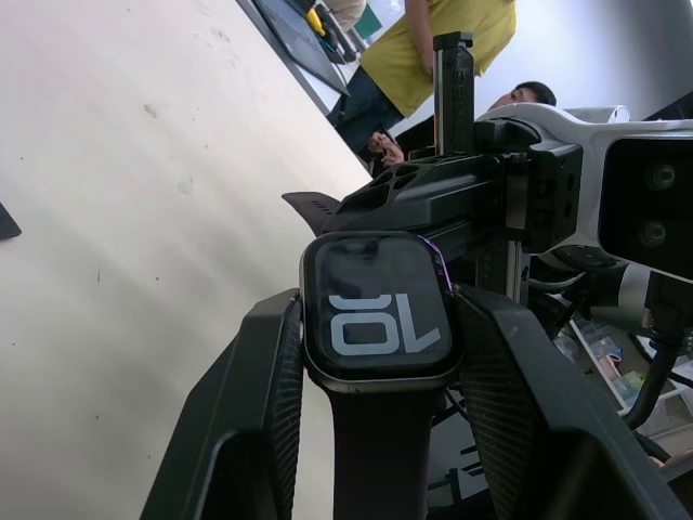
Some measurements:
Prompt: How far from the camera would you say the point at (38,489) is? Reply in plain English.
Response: The distance from the camera to the point at (38,489) is 11.3 cm.

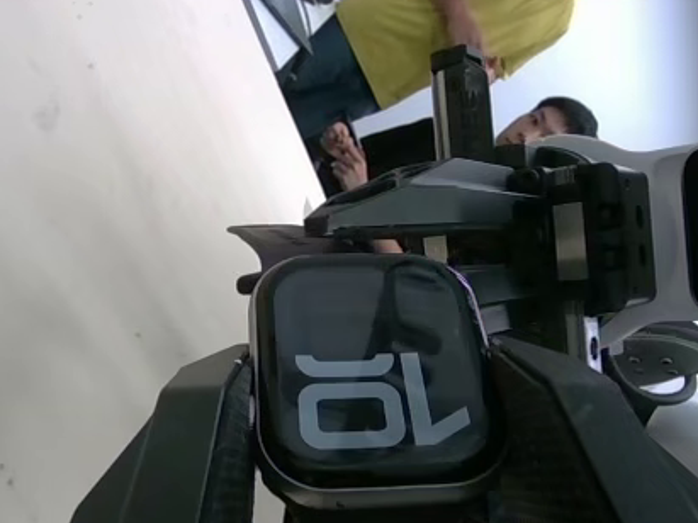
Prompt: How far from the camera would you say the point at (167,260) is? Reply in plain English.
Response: The distance from the camera to the point at (167,260) is 28.7 cm.

